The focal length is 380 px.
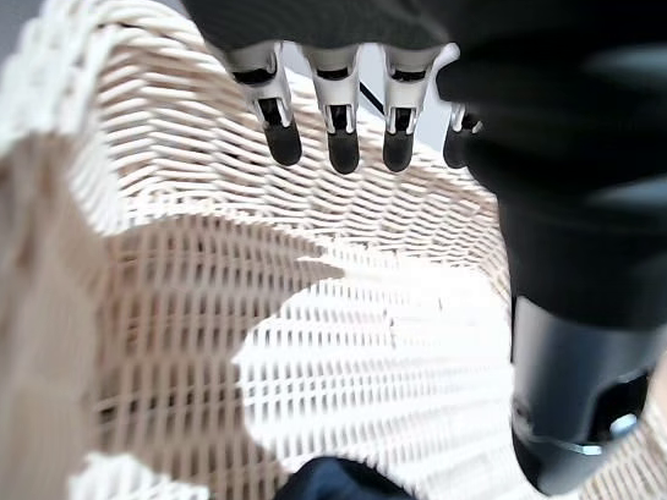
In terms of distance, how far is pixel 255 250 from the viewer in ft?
0.648

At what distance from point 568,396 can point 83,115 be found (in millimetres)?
152

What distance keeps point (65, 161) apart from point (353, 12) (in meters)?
0.092

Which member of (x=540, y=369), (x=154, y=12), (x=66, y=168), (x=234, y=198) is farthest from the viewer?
(x=234, y=198)

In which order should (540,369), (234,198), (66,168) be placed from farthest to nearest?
1. (234,198)
2. (66,168)
3. (540,369)

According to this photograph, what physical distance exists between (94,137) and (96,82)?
0.74 inches

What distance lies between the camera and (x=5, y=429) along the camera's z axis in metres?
0.079

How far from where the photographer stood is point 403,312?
0.783 feet

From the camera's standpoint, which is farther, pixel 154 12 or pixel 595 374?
pixel 154 12

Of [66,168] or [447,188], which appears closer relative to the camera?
[66,168]

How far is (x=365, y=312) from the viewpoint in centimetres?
22.0

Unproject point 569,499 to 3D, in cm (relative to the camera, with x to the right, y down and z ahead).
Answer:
(15.4, 16.3, 23.6)

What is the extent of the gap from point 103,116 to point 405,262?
0.189 meters

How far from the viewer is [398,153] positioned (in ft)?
0.512

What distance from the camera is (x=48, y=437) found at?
0.096 meters

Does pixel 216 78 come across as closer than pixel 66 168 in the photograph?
No

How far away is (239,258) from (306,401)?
0.245ft

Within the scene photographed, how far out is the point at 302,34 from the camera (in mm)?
80

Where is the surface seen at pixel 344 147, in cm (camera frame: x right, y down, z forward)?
(0.4, -3.9, 14.7)

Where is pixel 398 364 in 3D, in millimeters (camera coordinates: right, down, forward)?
(37, 66, 213)

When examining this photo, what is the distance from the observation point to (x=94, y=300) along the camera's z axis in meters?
0.138

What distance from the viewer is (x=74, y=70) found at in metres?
0.123
